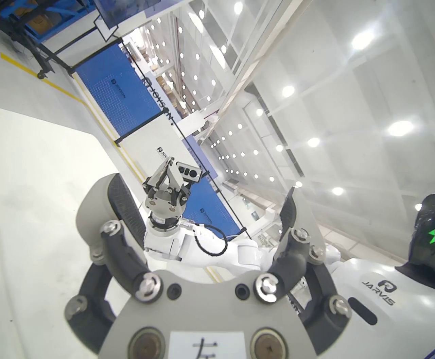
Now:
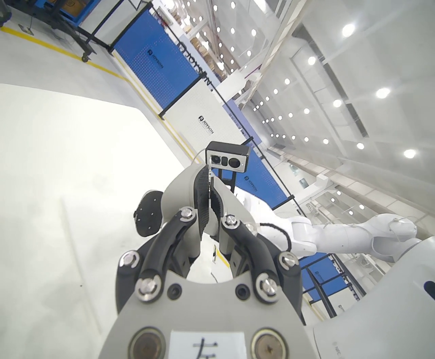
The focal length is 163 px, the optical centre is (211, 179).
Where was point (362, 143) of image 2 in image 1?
[300, 182]
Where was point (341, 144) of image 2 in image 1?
[284, 182]
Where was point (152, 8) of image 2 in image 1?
[121, 43]
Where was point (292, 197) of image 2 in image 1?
[244, 229]
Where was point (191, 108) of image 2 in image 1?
[150, 139]
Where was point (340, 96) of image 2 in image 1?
[281, 143]
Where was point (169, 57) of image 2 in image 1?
[132, 89]
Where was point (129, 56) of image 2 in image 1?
[91, 81]
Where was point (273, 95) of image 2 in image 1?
[228, 135]
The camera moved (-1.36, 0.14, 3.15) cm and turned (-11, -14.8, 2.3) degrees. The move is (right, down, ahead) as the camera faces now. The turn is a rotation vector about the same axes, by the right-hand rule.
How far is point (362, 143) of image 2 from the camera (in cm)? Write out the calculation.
In image 1: (300, 182)
Lens distortion: too large to triangulate
Depth ≈ 443.2 cm
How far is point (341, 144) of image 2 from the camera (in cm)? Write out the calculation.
In image 1: (284, 182)
Lens distortion: too large to triangulate
Depth ≈ 506.3 cm
